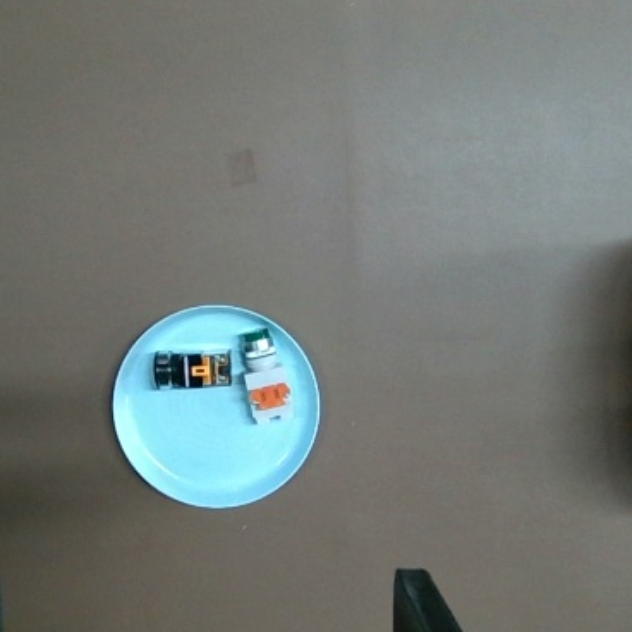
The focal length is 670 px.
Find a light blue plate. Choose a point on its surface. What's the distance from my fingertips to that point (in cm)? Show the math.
Where the fingertips would meet: pixel (202, 587), depth: about 16.4 cm
Light blue plate: pixel (194, 443), depth: about 60.9 cm
Forward = object depth - fingertip depth = 60.9 - 16.4 = 44.5 cm
Right of the fingertips: about -3.5 cm
Down from the fingertips: about 3.7 cm
Distance = sqrt(forward^2 + right^2 + down^2) = sqrt(44.5^2 + (-3.5)^2 + 3.7^2) = 44.8 cm
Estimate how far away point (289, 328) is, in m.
0.602
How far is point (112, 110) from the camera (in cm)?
58.2
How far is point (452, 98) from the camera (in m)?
0.580
